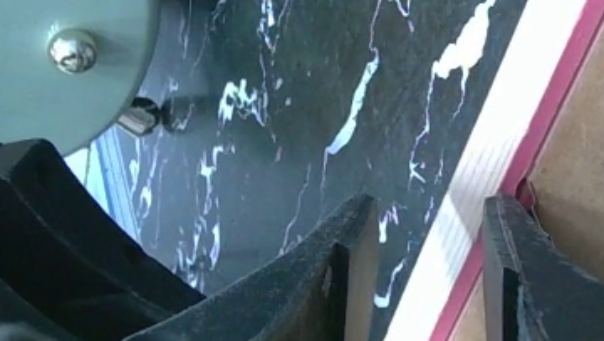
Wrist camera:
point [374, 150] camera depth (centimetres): 23
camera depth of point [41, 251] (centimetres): 20
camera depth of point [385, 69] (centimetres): 22
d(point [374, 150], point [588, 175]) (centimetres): 10
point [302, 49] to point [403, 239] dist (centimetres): 9
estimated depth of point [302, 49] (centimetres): 28
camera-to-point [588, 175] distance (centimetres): 14
